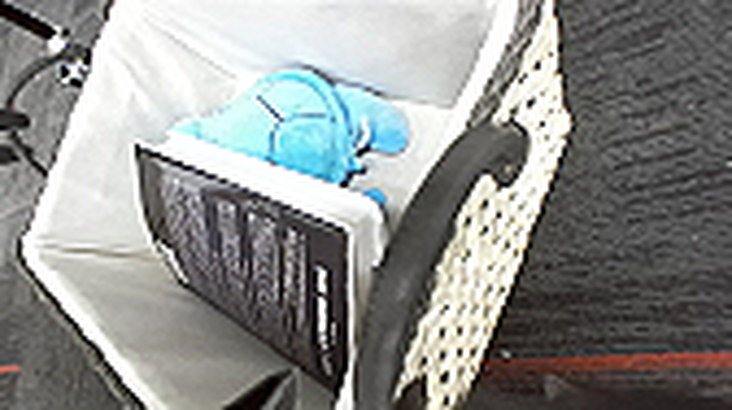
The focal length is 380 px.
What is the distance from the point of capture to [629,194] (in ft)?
0.855

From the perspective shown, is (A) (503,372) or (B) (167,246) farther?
(B) (167,246)

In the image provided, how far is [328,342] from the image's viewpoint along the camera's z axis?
249mm

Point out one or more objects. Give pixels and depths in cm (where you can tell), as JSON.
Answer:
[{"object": "basket", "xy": [490, 228]}, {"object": "red strip", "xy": [616, 364], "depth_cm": 24.4}, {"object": "dark booklet", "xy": [246, 263], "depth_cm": 27.5}, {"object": "blue plush toy", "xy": [289, 115], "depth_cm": 30.8}]

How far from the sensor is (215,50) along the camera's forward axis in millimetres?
399

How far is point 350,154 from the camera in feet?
1.044

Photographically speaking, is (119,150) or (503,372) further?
(119,150)

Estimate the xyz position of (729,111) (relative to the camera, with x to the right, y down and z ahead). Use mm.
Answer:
(241, -62, 243)

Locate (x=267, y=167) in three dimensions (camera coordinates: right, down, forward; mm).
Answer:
(-59, -27, 256)

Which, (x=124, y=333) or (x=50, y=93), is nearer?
(x=124, y=333)

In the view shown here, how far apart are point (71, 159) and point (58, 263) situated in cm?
9.6

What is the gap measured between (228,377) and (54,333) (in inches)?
21.35

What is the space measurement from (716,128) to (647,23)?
93mm

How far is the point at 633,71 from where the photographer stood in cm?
27.6

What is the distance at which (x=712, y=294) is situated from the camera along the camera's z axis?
228 millimetres

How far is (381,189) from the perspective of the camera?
334 millimetres

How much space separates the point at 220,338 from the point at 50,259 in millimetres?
173

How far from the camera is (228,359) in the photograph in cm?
28.6
